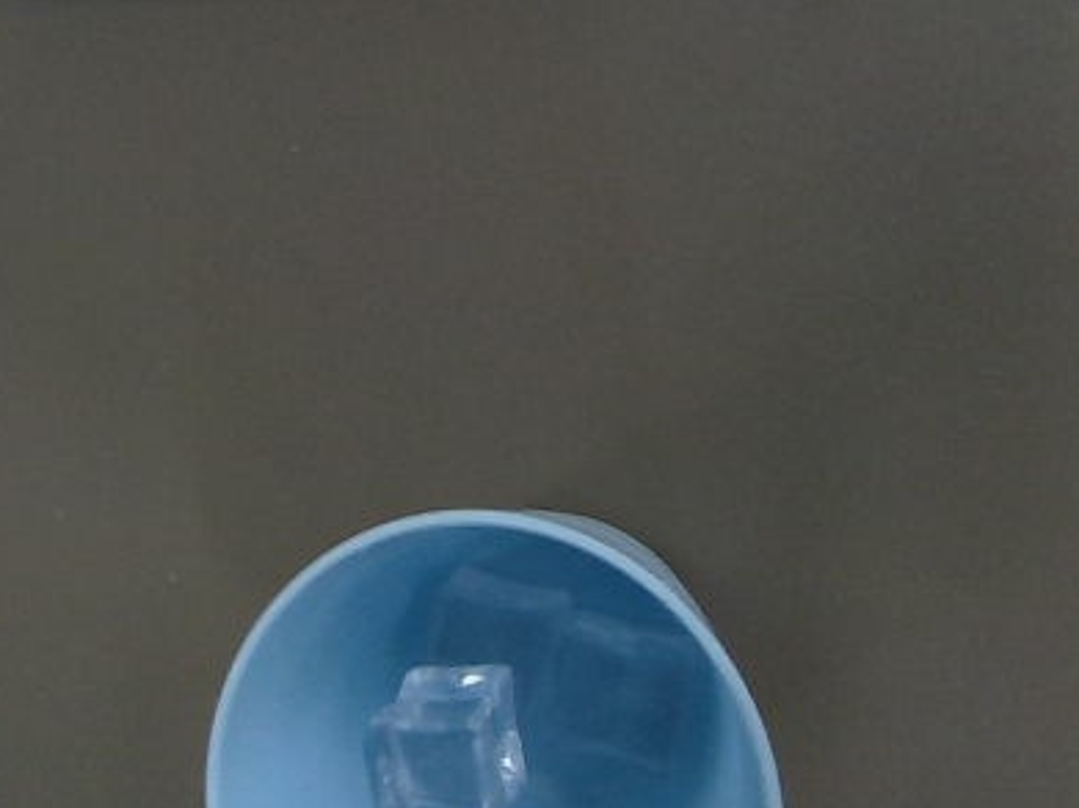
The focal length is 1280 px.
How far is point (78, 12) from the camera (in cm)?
28.1
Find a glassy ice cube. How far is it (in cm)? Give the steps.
Location: (622, 688)
Edges: (549, 680), (688, 716)
Apparent span = √((688 - 549)² + (716 - 680)²) = 144 px
Physical span ≈ 2.5 cm
Depth = focal length × physical span / apparent span = 1280 × 2.5 / 144 = 22.2 cm
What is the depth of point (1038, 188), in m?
0.232
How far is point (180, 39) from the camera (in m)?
0.274
